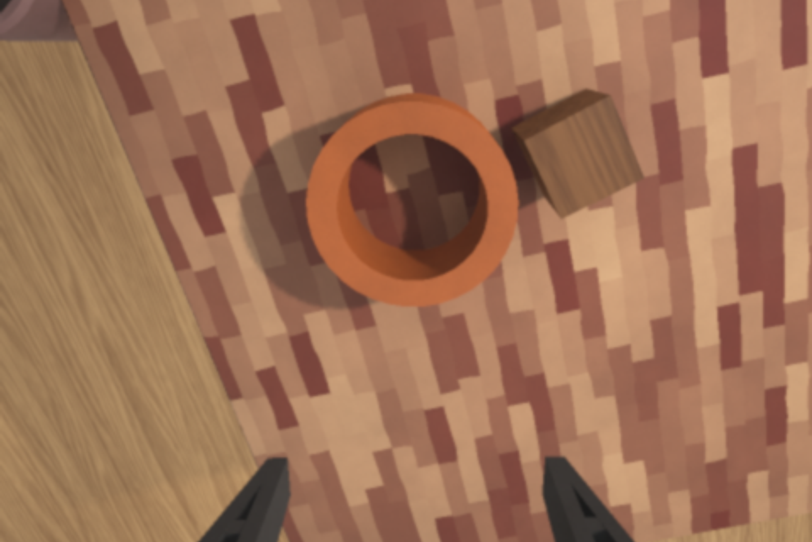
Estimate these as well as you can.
### To center the cube on the gripper's axis, what sideways and vertical motion is required?
A. left 7.9 cm, up 4.0 cm
B. right 7.9 cm, up 4.0 cm
C. right 7.9 cm, down 4.0 cm
D. left 7.9 cm, down 4.0 cm
B.

### Nearest to the fingers out of the spot at (415, 493) and the roll of tape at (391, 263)?
A. the spot at (415, 493)
B. the roll of tape
B.

### In the direction the gripper is pointing, how far off is the cube?
A. 8.8 cm
B. 4.2 cm
C. 18.6 cm
C.

